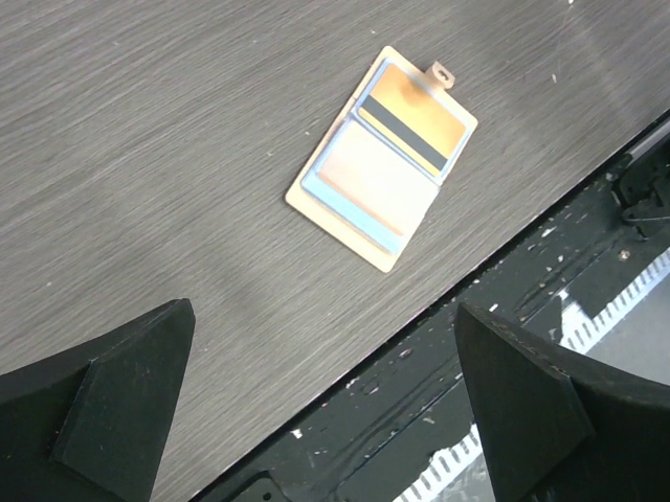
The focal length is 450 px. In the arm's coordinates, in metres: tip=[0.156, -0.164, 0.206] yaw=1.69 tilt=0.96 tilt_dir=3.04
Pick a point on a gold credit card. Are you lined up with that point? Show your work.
Gold credit card: at (403, 112)
Going straight down, the gripper lands at: (245, 290)
Error right in the picture ≈ 0.124 m
Error up in the picture ≈ 0.142 m
Picture right, in the arm's axes = (cos(yaw), sin(yaw)) = (cos(1.69), sin(1.69)) = (-0.119, 0.993)
Picture up, in the arm's axes = (-sin(yaw), cos(yaw)) = (-0.993, -0.119)
Move = error right × picture right + error up × picture up = 0.124 × (-0.119, 0.993) + 0.142 × (-0.993, -0.119) = (-0.156, 0.106) m
New position = tip + move = (0.156, -0.164) + (-0.156, 0.106) = (0.000, -0.058) m
Distance to move = √((-0.156)² + 0.106²) = 0.189 m
Lined up (within 0.02 m)? 0.189 ≥ 0.02, so no
